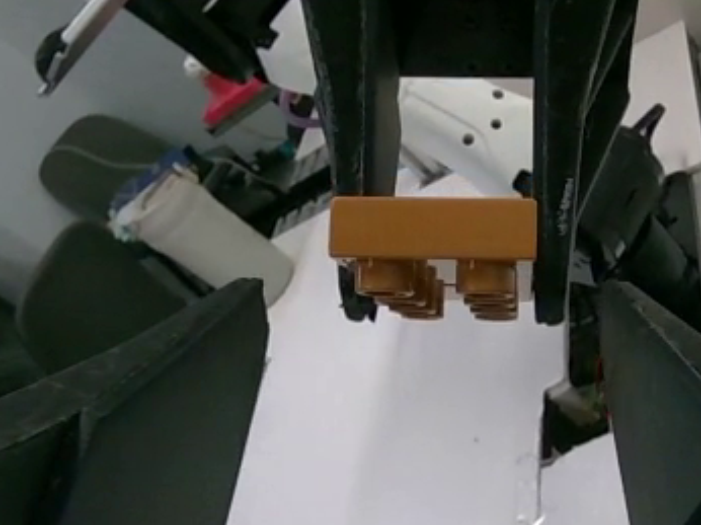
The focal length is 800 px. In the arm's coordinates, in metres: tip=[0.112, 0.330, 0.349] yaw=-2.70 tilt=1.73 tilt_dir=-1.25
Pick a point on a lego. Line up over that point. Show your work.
Lego: at (428, 228)
Spot straight below the gripper: (430, 297)
Error right in the picture ≈ 0.020 m
Error up in the picture ≈ -0.015 m, after correcting for the viewing angle (in raw pixels, the point is above the landing spot)
Picture right, in the arm's axes = (cos(yaw), sin(yaw)) = (cos(-2.70), sin(-2.70)) = (-0.904, -0.427)
Picture up, in the arm's axes = (-sin(yaw), cos(yaw)) = (0.427, -0.904)
Move = error right × picture right + error up × picture up = 0.020 × (-0.904, -0.427) + (-0.015) × (0.427, -0.904) = (-0.024, 0.005) m
Target = tip + move = (0.112, 0.330) + (-0.024, 0.005) = (0.088, 0.335) m
Distance to move = √((-0.024)² + 0.005²) = 0.025 m
Lined up before moving (within 0.02 m)? 0.025 ≥ 0.02, so no
